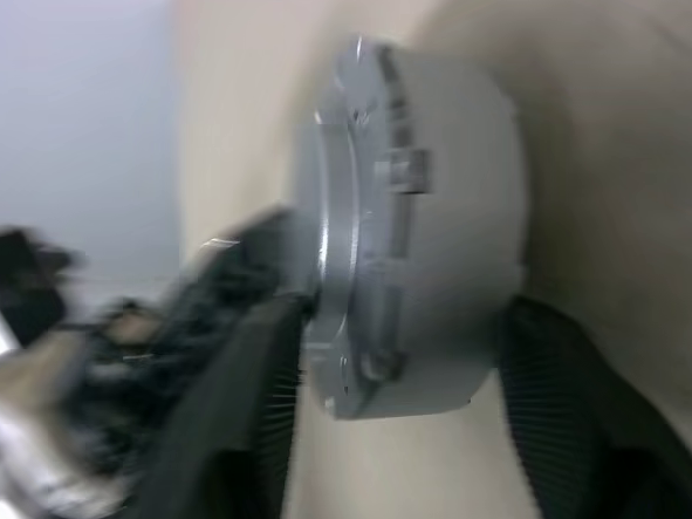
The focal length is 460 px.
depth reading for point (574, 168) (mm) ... 88
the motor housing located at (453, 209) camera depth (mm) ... 78
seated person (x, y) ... Seated person not found.
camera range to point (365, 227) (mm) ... 90
